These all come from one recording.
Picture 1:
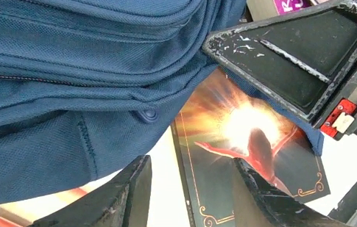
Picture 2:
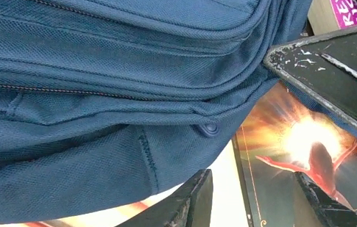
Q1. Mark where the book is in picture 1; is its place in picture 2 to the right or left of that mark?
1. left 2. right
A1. 2

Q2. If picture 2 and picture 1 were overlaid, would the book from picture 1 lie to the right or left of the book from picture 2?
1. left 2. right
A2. 1

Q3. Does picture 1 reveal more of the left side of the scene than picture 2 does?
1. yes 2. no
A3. 2

